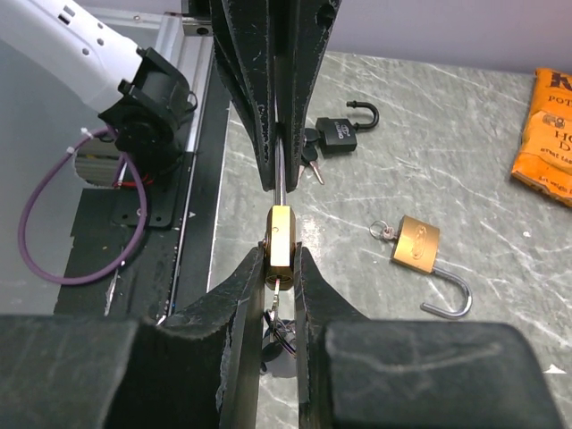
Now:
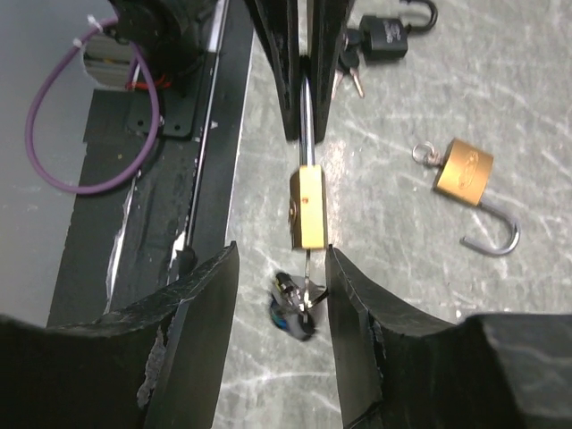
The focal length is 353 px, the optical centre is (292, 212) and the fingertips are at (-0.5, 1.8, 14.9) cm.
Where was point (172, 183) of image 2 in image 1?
[153, 270]
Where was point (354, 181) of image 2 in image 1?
[320, 258]
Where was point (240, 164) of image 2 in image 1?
[217, 248]
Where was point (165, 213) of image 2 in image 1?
[147, 298]
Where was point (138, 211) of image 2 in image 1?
[121, 297]
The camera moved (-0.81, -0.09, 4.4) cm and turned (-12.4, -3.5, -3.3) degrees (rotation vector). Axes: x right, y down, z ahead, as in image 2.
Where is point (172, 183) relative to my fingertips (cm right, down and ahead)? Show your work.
Same point in image 1: (153, 270)
Lens distortion: small
With the camera's turn undone = (153, 270) rotated by (12.4, 3.5, 3.3) degrees = (178, 185)
Shift in x = 178 - 172 = 6 px, too small to triangulate
Depth ≈ 37.8 cm
Right of the camera ≈ -13.0 cm
Down from the camera ≈ -3.1 cm
Offset = (right, down, depth) - fingertips = (-13.0, -3.1, 37.8) - (-0.5, 1.8, 14.9) = (-12.5, -4.9, 22.9) cm
Between the fingers? no
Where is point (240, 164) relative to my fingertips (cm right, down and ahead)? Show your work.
Same point in image 1: (217, 248)
Lens distortion: small
With the camera's turn undone = (217, 248) rotated by (12.4, 3.5, 3.3) degrees = (239, 168)
Shift in y = 168 - 164 = 4 px, too small to triangulate
Depth ≈ 39.2 cm
Right of the camera = (x - centre x) · depth / focal length = (240 - 292) · 39.2 / 353 = -5.8 cm
Down from the camera = (y - centre y) · depth / focal length = (164 - 212) · 39.2 / 353 = -5.3 cm
Offset = (right, down, depth) - fingertips = (-5.8, -5.3, 39.2) - (-0.5, 1.8, 14.9) = (-5.3, -7.1, 24.3) cm
Between the fingers? no
